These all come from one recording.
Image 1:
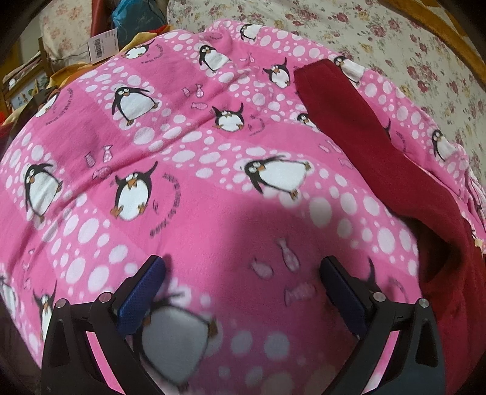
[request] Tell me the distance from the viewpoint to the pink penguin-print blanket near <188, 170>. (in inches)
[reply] 5.9
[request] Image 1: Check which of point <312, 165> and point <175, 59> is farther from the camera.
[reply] point <175, 59>
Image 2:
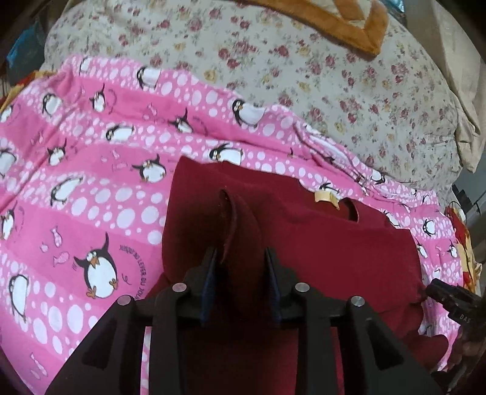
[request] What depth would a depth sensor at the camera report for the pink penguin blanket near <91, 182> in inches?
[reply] 6.5
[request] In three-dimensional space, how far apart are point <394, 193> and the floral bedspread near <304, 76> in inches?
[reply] 13.6
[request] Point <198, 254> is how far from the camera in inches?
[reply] 5.3
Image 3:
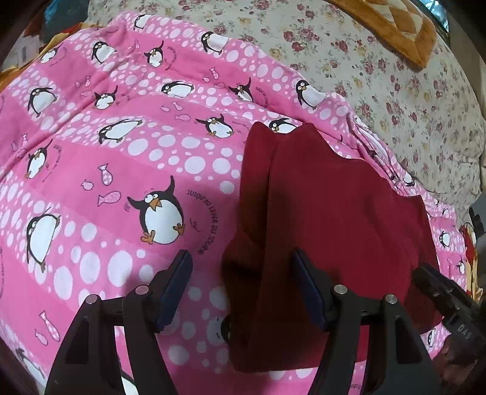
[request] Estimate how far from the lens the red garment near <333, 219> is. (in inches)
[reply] 5.5
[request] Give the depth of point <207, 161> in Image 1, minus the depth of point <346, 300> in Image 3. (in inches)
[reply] 3.9
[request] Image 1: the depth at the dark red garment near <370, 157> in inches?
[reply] 6.7
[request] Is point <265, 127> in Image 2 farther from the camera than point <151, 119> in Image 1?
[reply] yep
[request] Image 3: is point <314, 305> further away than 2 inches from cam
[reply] yep
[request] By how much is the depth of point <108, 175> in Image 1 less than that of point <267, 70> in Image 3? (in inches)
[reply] 4.2
